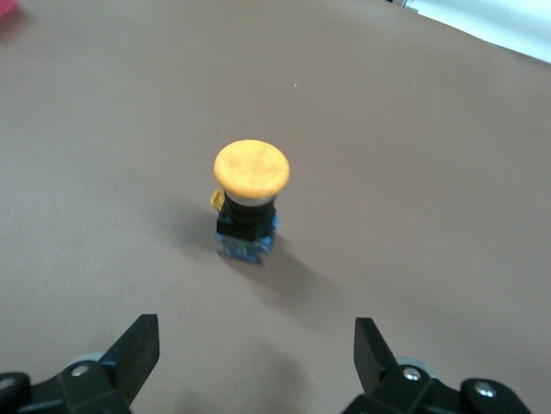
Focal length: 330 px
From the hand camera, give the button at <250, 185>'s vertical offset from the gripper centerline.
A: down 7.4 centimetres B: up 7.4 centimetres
B
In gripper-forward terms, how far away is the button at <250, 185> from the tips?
1.3 centimetres
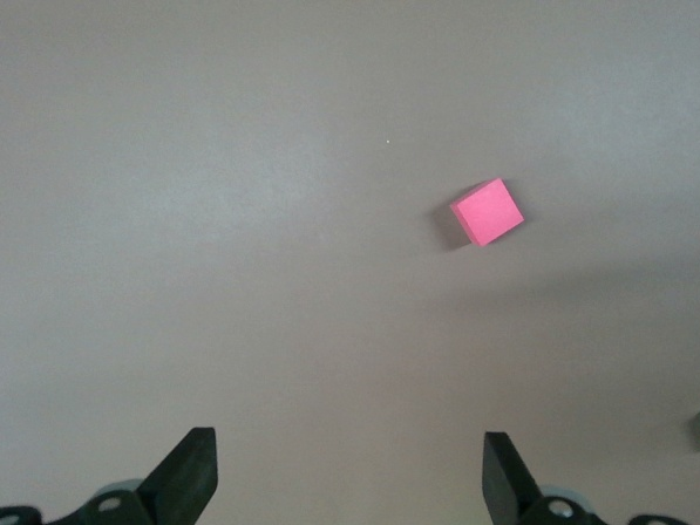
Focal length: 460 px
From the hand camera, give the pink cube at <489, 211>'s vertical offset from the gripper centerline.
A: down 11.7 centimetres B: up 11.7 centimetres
B
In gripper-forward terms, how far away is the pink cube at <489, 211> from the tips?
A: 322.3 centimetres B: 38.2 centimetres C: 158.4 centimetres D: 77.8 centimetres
B
